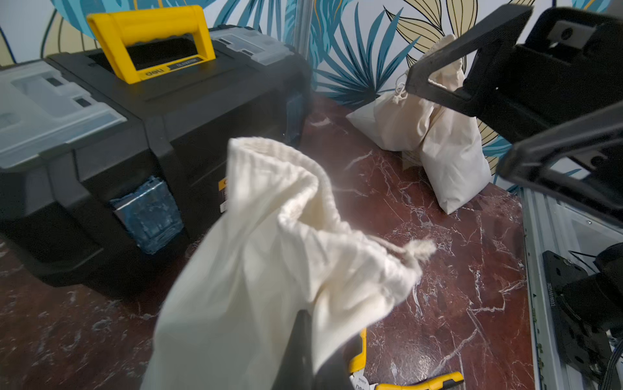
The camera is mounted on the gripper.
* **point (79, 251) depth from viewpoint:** 0.181 m
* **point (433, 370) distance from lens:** 0.280 m
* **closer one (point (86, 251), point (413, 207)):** point (86, 251)
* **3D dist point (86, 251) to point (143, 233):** 0.042 m
